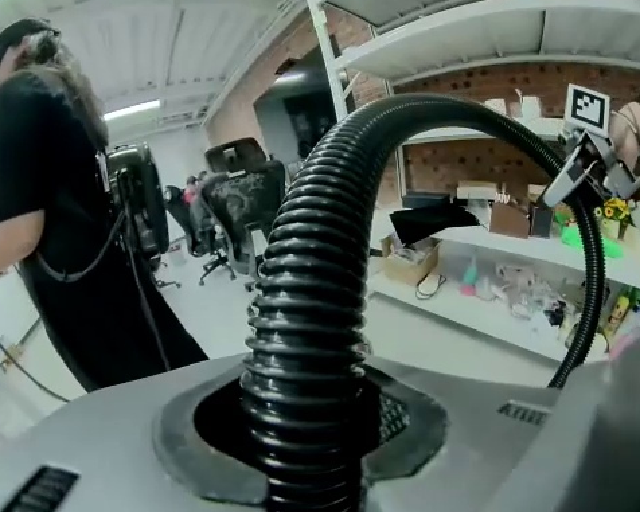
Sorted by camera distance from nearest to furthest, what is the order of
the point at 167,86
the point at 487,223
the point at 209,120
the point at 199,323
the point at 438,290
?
the point at 487,223 → the point at 438,290 → the point at 199,323 → the point at 167,86 → the point at 209,120

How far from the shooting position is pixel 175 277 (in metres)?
2.396

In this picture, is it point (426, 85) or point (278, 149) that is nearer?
point (426, 85)

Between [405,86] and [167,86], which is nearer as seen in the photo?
[405,86]

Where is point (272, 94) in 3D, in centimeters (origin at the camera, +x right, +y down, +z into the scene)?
(-39.4, -143.8, 148.5)

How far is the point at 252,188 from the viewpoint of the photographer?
1.107 m

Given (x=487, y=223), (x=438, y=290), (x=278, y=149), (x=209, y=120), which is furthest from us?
(x=209, y=120)

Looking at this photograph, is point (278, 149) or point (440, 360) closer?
point (440, 360)

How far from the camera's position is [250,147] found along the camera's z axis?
0.978 metres

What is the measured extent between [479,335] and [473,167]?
1026 millimetres

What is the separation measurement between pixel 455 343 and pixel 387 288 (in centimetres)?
50.4

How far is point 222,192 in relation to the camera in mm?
1047

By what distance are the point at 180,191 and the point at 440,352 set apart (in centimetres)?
267.9

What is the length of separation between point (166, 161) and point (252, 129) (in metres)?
2.634

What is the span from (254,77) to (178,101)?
1805 mm

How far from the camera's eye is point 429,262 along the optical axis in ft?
3.892

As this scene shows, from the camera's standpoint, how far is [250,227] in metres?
1.165

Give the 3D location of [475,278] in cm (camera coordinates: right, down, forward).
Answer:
(87.7, 13.0, 101.4)

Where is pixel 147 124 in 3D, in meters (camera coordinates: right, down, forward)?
(-3.469, -2.729, 2.847)

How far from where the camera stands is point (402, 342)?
1.066m

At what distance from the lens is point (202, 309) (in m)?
1.638

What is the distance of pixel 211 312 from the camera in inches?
62.26

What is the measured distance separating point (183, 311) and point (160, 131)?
4340 mm
